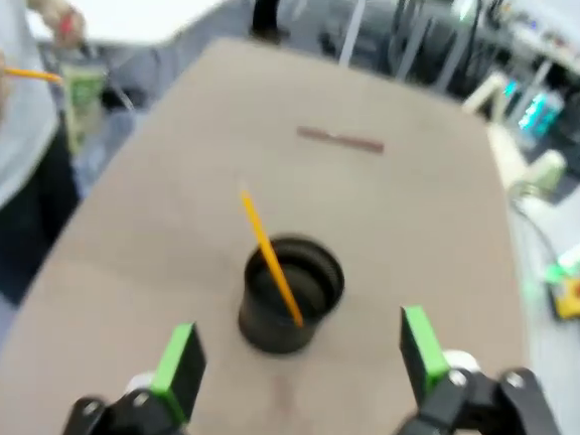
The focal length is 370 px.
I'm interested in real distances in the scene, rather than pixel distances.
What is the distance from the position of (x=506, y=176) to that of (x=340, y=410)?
895 mm

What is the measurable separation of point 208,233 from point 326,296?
16.7 cm

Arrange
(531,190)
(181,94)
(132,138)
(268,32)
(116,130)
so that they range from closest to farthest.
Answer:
(132,138), (181,94), (531,190), (116,130), (268,32)

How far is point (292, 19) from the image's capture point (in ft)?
9.961

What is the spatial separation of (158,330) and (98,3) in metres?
0.938

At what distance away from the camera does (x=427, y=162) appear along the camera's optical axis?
568 mm

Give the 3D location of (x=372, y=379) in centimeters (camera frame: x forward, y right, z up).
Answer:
(34.4, 8.4, -16.6)

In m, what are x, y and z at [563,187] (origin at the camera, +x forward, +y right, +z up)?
(2.210, 2.064, 0.232)

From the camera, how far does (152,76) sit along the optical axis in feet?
7.056

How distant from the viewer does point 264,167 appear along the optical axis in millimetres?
495

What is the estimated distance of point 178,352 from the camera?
11.6 centimetres

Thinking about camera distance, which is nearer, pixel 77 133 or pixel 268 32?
pixel 77 133

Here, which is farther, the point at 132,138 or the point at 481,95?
the point at 481,95

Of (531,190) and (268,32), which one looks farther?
(268,32)

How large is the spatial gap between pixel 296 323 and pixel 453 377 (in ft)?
0.614

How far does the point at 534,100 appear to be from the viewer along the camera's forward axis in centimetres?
220.2

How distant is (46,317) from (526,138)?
3.067 meters

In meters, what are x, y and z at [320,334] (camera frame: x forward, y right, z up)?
(0.366, 0.032, -0.122)

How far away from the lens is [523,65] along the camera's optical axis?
2.058 m

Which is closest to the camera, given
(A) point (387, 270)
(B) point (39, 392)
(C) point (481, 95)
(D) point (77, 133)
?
(B) point (39, 392)

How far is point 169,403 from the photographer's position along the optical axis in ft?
0.317

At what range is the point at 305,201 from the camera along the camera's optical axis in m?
0.469

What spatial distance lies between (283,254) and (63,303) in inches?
9.50
